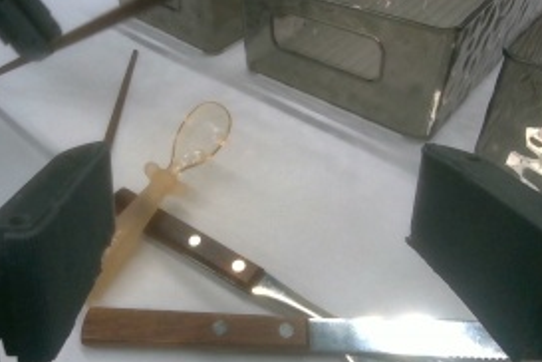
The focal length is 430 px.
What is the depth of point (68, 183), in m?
0.077
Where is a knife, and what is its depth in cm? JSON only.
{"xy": [368, 335], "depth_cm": 17.7}
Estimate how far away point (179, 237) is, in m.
0.221
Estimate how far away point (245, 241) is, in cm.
22.5
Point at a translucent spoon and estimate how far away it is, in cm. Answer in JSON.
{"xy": [201, 134], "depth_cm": 29.3}
